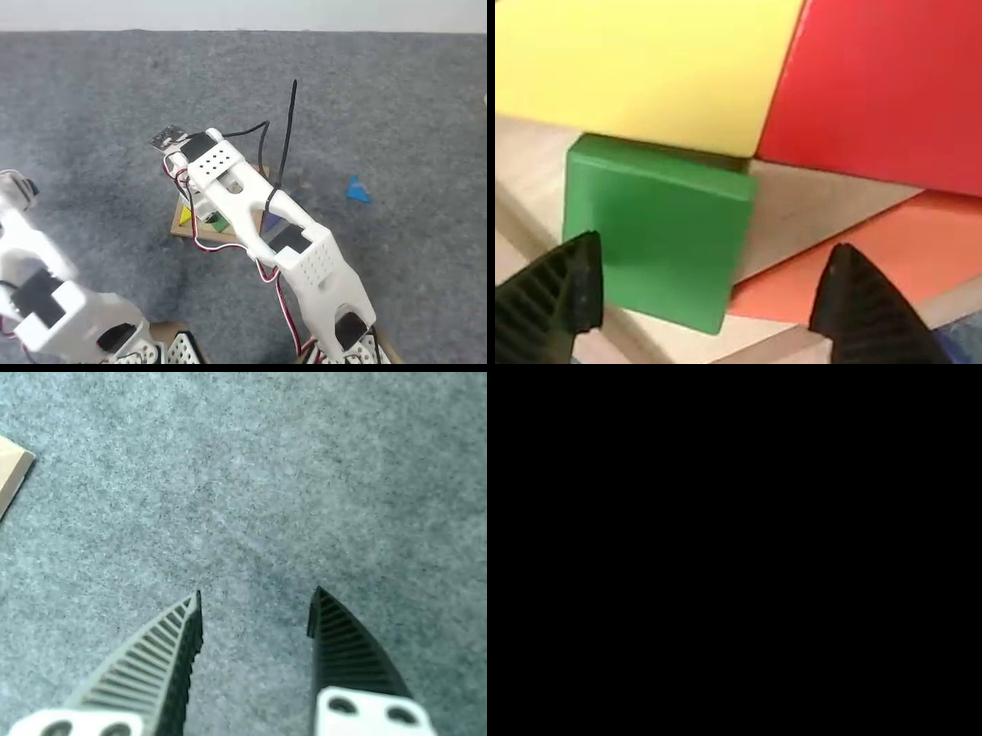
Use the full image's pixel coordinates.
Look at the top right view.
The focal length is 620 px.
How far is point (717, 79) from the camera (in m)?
0.116
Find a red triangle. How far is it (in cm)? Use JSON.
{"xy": [922, 32], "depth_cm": 10.9}
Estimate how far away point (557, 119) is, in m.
0.121
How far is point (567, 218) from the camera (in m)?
0.130
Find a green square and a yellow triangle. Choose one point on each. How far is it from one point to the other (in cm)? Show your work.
Green square: at (657, 232), depth: about 12.7 cm
Yellow triangle: at (645, 32), depth: about 11.2 cm
Offset in the image plane: about 3.8 cm
Depth offset = 12.7 - 11.2 = 1.5 cm
Distance = sqrt(offset in the image plane^2 + depth offset^2) = sqrt(3.8^2 + 1.5^2) = 4.1 cm
